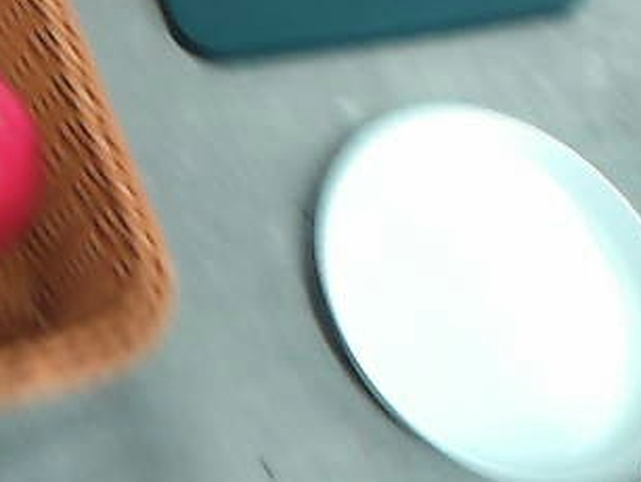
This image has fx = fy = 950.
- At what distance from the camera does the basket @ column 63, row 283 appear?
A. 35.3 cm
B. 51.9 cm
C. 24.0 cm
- A
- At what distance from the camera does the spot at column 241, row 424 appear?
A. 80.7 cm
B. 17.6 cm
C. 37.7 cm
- C
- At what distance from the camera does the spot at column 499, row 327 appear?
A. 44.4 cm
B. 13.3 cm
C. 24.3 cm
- A
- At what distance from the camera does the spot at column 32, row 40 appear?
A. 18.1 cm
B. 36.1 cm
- B
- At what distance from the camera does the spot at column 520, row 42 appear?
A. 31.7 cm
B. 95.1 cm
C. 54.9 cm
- C
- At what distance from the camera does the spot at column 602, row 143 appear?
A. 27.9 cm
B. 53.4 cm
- B
